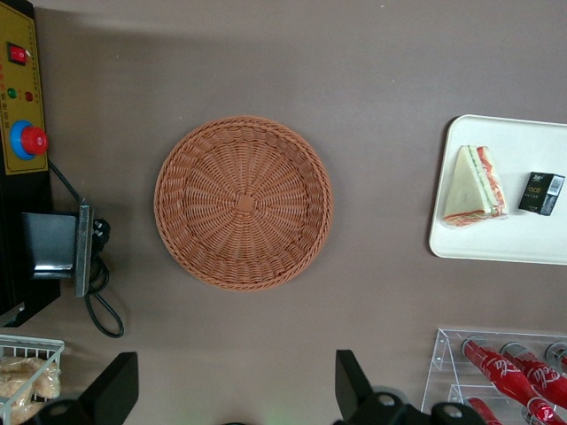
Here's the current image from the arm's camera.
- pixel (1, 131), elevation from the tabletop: 11.3 cm
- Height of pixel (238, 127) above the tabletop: 4.9 cm
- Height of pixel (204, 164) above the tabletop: 1.7 cm
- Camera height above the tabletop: 61.6 cm
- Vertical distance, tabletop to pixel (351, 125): 0.0 cm
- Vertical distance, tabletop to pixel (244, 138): 1.8 cm
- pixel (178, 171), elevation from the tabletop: 3.7 cm
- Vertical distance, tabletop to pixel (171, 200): 3.6 cm
